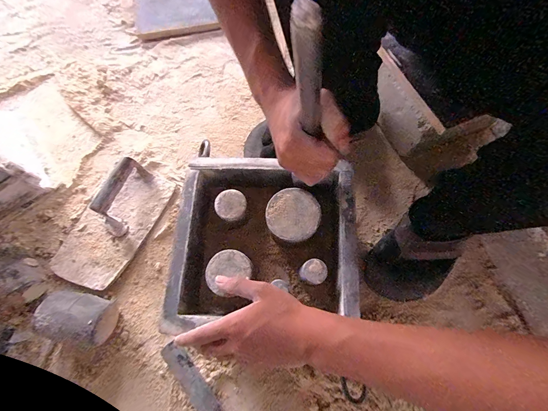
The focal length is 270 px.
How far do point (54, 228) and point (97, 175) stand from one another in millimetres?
121

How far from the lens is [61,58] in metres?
0.643

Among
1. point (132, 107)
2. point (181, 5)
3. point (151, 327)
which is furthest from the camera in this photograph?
point (181, 5)

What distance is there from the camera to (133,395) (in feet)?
1.345

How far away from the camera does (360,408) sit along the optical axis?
372mm

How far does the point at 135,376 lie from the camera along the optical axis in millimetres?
416

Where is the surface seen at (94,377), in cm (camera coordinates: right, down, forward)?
(-28.0, 26.9, 41.8)

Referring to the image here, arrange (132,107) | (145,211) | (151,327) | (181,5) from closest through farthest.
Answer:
(151,327) → (145,211) → (132,107) → (181,5)

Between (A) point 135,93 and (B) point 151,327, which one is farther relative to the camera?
(A) point 135,93

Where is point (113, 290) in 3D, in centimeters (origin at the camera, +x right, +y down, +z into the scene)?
(-27.0, 14.3, 45.1)

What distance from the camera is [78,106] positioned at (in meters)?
0.578

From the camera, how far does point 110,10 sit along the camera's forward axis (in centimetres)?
68.9

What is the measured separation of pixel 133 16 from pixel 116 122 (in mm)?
321

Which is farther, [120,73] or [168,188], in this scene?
[120,73]

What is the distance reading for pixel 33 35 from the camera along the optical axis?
668 mm

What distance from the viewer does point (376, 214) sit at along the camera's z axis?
0.483m

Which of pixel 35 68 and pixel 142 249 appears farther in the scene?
pixel 35 68

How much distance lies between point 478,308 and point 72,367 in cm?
65.1

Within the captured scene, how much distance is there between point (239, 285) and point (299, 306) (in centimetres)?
7.4

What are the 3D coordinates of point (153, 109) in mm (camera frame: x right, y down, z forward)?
(-263, -209, 583)

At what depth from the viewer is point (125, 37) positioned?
659mm

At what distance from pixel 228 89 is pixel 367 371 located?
58.9 centimetres

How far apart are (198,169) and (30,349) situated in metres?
0.390
